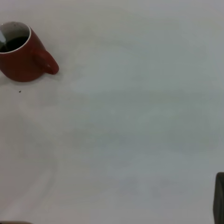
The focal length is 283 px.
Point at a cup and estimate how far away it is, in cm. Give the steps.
Position in the image: (21, 60)
Endpoints: (29, 26), (29, 81)
Size in pixels = 81 - 26 = 55 px
True size: about 11.0 cm
Depth = focal length * true size / size in pixels = 283 * 11.0 / 55 = 56.6 cm
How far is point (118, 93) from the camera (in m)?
0.565
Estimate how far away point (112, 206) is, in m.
0.459
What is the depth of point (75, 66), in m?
0.600
